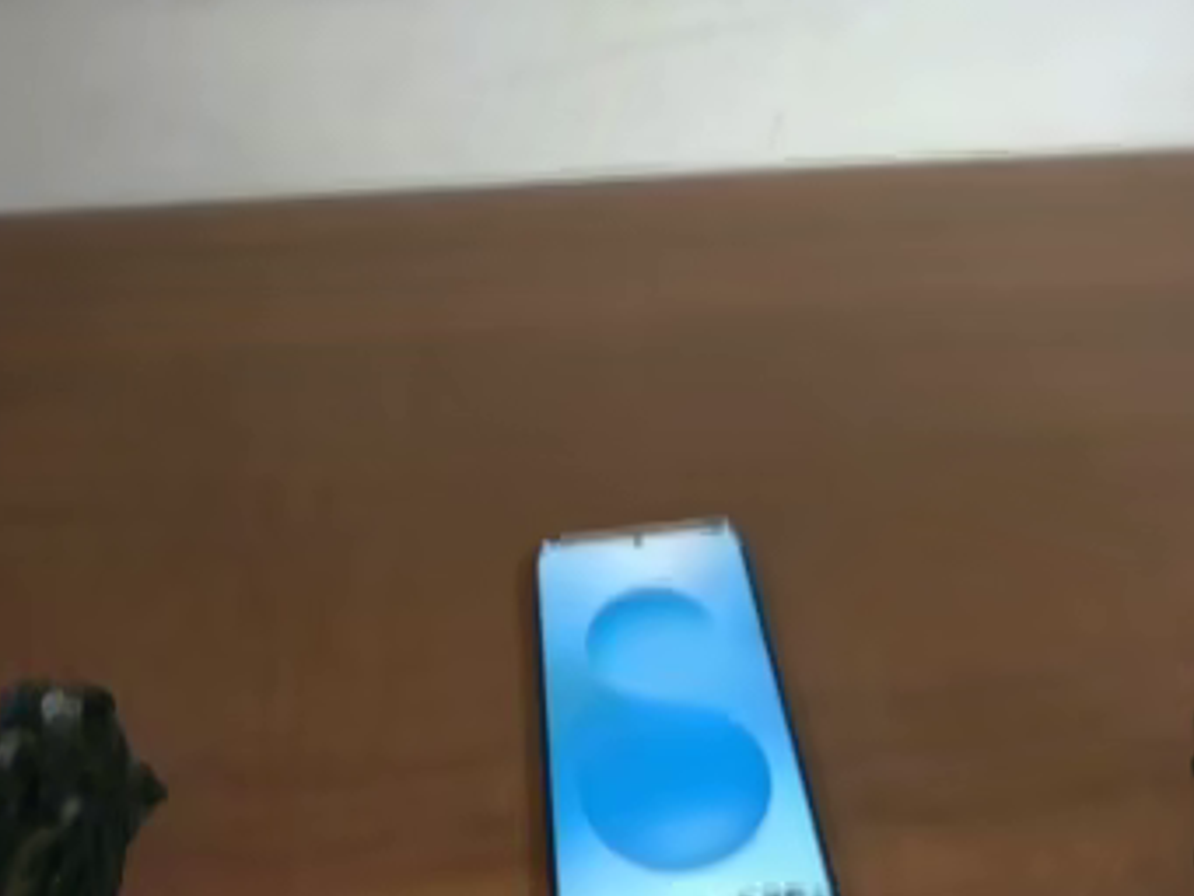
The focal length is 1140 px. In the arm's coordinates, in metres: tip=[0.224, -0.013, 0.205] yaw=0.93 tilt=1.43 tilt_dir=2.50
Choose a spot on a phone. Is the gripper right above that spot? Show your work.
Phone: pixel (691, 859)
Going straight down, the gripper lands: below the picture
Gap right in the picture ≈ 0.005 m
Gap up in the picture ≈ 0.117 m
Picture right, in the arm's axes = (cos(yaw), sin(yaw)) = (cos(0.93), sin(0.93)) = (0.598, 0.802)
Picture up, in the arm's axes = (-sin(yaw), cos(yaw)) = (-0.802, 0.598)
Move = gap right × picture right + gap up × picture up = 0.005 × (0.598, 0.802) + 0.117 × (-0.802, 0.598) = (-0.091, 0.074) m
Goal = tip + move = (0.224, -0.013) + (-0.091, 0.074) = (0.133, 0.061) m
Length of the move = √((-0.091)² + 0.074²) = 0.117 m
Lined up (within 0.02 m)? 0.117 ≥ 0.02, so no
